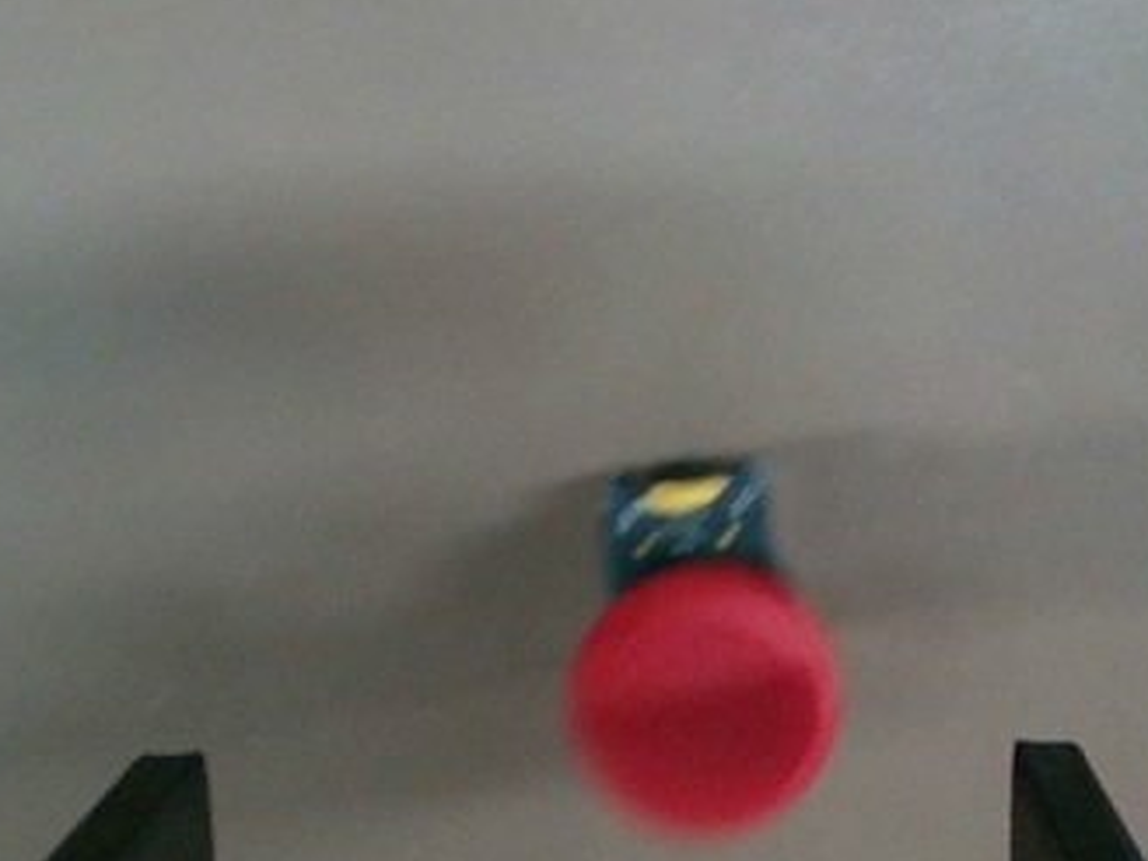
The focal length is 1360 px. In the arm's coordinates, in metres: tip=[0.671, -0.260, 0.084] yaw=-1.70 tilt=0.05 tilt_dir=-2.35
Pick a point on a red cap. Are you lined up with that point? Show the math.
Red cap: pixel (705, 701)
Where the gripper would land: (623, 676)
Offset right in the image ≈ 0.013 m
Offset up in the image ≈ -0.004 m
Image right, in the arm's axes = (cos(yaw), sin(yaw)) = (cos(-1.70), sin(-1.70)) = (-0.129, -0.992)
Image up, in the arm's axes = (-sin(yaw), cos(yaw)) = (0.992, -0.129)
Move = offset right × image right + offset up × image up = 0.013 × (-0.129, -0.992) + (-0.004) × (0.992, -0.129) = (-0.006, -0.012) m
New position = tip + move = (0.671, -0.260) + (-0.006, -0.012) = (0.665, -0.272) m
Distance to move = √((-0.006)² + (-0.012)²) = 0.013 m
Lined up (within 0.02 m)? 0.013 < 0.02, so yes
